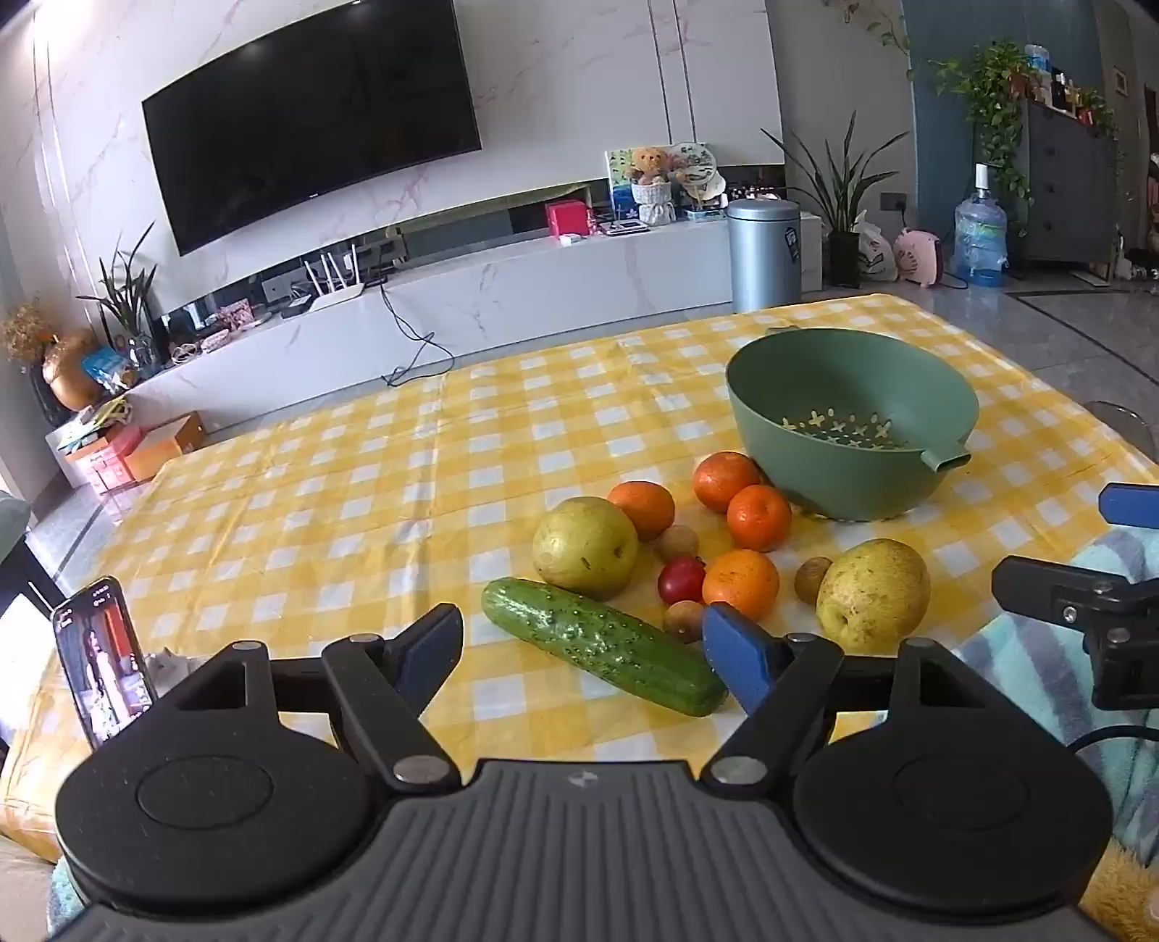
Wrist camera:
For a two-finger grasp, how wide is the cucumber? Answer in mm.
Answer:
36 millimetres
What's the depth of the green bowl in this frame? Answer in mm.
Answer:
448 millimetres
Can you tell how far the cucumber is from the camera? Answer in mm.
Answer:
269 millimetres
